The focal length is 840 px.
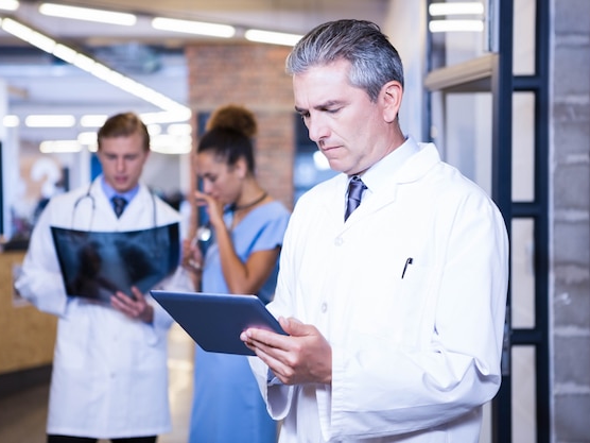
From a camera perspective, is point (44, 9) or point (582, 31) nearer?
point (582, 31)

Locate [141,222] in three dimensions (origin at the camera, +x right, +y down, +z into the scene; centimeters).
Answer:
(-53, 0, 292)

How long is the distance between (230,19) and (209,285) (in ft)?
22.6

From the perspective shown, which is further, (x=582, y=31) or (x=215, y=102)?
(x=215, y=102)

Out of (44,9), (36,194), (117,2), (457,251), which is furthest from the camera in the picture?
(36,194)

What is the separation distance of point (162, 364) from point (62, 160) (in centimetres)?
868

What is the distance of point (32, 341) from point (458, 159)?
13.2 feet

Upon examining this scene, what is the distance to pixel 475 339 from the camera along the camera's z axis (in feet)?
4.87

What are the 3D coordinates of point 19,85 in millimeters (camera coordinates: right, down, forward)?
(-3774, -1861, 11475)

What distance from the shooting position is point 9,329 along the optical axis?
20.0 feet

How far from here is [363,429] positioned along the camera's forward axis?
1517 mm

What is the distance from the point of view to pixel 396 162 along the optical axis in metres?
1.69

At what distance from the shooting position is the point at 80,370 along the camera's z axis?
9.10ft

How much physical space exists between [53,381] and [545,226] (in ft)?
5.53

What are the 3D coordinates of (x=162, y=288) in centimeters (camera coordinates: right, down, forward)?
(-46, 23, 292)

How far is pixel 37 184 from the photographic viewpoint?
10.5 m

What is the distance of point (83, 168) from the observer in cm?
1083

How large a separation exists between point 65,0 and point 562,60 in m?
4.77

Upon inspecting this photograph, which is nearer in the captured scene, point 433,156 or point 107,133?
point 433,156

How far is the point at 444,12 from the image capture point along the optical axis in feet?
9.92

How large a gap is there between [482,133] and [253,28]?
13.6 feet

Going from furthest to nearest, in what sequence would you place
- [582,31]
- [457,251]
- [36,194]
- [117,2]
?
1. [36,194]
2. [117,2]
3. [582,31]
4. [457,251]

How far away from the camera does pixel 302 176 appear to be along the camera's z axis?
35.9 feet
